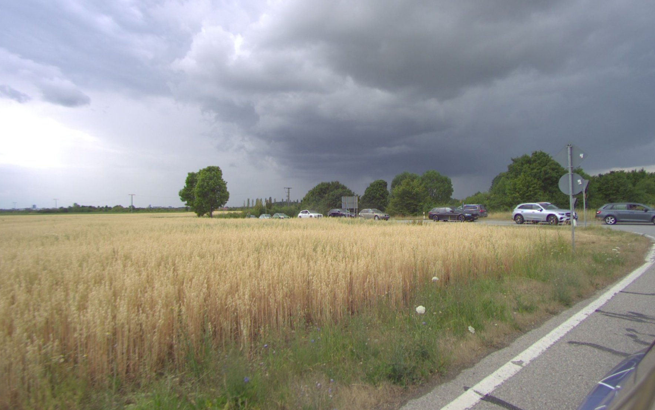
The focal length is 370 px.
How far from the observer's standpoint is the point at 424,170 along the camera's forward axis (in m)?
65.2

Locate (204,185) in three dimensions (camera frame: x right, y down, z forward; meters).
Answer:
(-18.07, -2.70, 53.27)

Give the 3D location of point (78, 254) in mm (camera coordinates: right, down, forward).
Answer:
(-3192, 608, 4598)

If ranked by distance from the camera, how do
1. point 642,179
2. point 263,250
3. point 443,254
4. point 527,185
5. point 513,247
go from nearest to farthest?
point 263,250, point 443,254, point 513,247, point 527,185, point 642,179

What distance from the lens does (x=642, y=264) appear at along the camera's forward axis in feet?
28.3

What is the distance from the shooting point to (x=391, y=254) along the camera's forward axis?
22.6ft

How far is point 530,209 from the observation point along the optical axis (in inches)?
1135

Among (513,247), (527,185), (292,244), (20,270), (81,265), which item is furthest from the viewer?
(527,185)

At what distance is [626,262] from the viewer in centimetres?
836

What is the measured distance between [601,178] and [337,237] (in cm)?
6744

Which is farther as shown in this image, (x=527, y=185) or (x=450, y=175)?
(x=450, y=175)

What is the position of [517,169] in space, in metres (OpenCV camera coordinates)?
(30.86, -5.65, 60.76)

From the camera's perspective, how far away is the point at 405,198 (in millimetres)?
59383

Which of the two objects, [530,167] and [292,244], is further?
[530,167]

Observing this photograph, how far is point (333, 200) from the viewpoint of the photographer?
241 ft

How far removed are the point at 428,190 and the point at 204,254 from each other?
61.0 meters

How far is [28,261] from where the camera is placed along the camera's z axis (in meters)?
4.22

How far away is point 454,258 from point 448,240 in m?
1.56

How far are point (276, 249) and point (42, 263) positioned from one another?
3123 millimetres

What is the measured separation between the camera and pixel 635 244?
38.3ft

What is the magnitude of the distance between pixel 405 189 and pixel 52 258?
56.2 metres

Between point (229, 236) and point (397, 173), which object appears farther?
point (397, 173)

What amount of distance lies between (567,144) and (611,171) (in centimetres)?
7788
